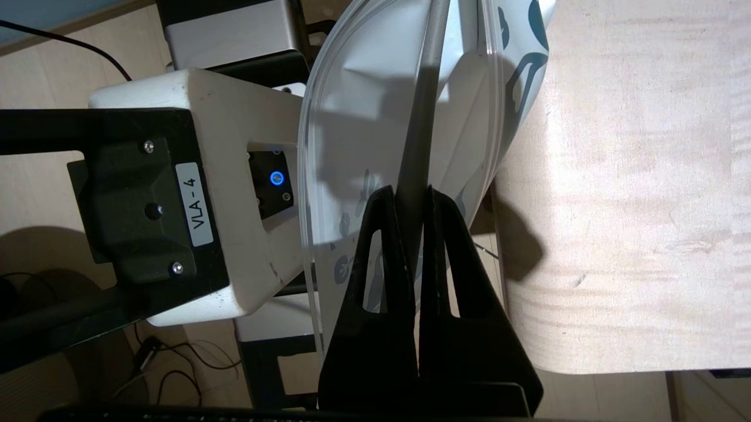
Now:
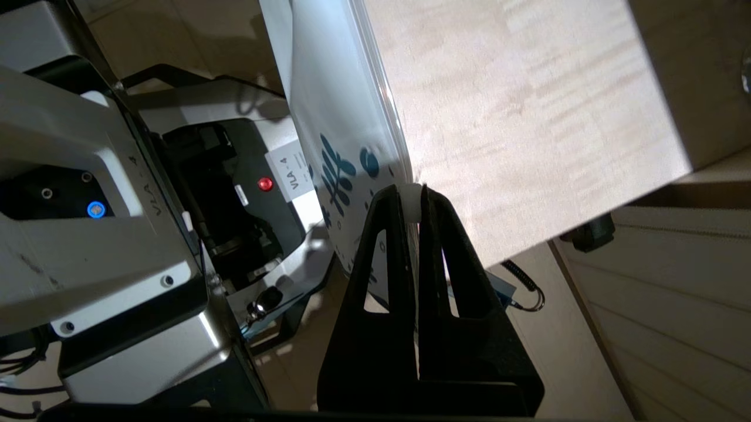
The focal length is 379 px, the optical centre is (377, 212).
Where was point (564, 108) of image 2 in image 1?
out of view
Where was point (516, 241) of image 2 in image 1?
[653, 360]
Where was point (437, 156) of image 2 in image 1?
[606, 267]
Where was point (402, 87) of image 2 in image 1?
[597, 198]
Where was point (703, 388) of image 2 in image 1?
out of view
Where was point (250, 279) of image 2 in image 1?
hidden
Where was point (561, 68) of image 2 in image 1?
out of view
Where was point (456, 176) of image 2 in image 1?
[618, 289]
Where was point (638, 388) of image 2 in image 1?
out of view
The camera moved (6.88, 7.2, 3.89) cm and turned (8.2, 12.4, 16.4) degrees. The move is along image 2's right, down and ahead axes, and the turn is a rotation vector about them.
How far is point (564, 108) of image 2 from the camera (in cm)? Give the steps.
In image 1: out of view, so can't triangulate
Depth ≈ 23.7 cm
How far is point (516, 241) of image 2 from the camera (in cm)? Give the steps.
In image 1: (653, 360)
Lens distortion: small
Corrected for the turn = (653, 360) rotated by (-8.2, -12.4, -16.4) degrees = (587, 333)
Parallax in y = 333 - 241 = 92 px
Pixels from centre = 333 - 212 = 121 px
Depth = (focal length * move down - pixels from centre * move ahead) / parallax = (379 * 7.2 - 121 * 3.89) / 92 = (2728.8 - 470.69) / 92 = 2258.11 / 92 = 24.5 cm
